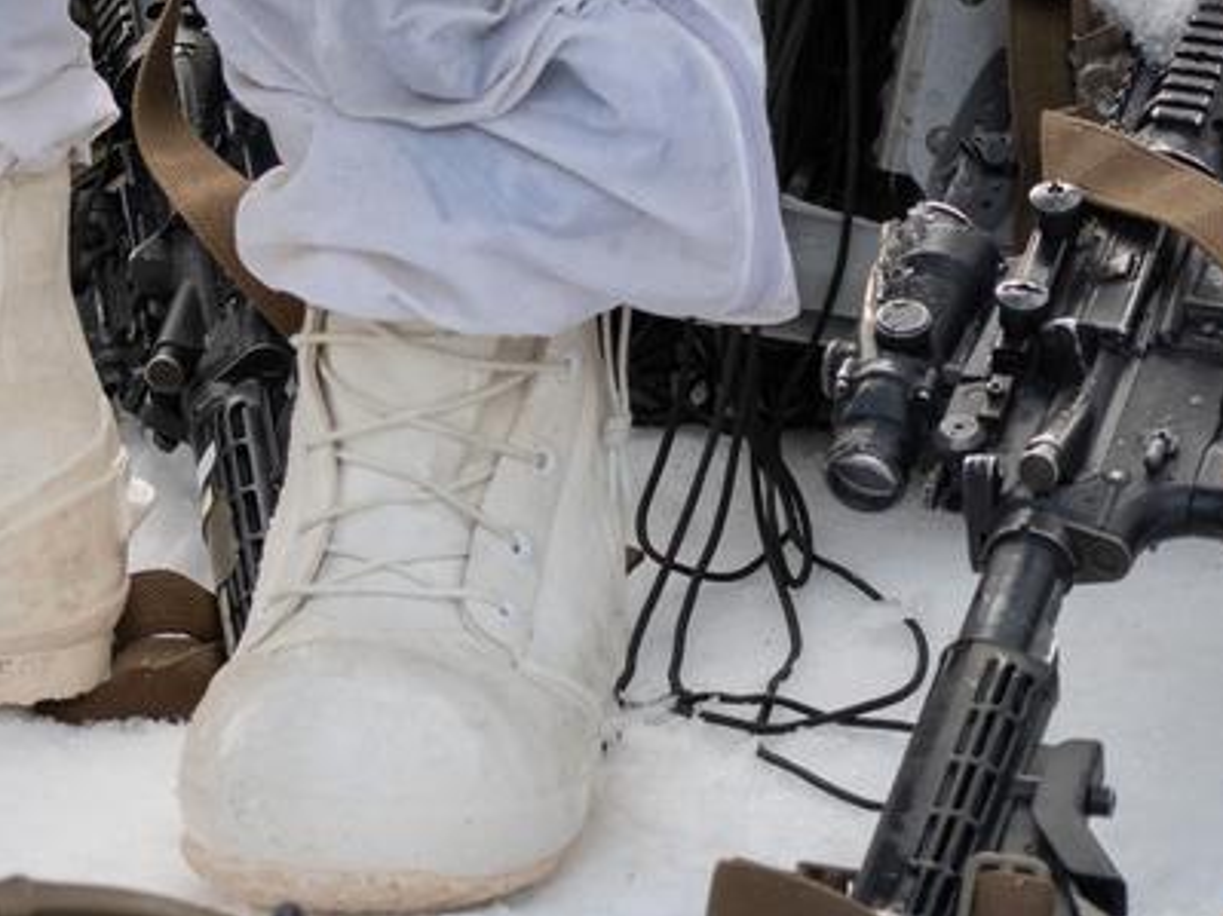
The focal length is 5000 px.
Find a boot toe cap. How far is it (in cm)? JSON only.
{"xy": [381, 776], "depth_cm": 179.0}
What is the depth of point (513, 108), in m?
1.808
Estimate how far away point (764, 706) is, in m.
1.989
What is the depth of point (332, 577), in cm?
186.4
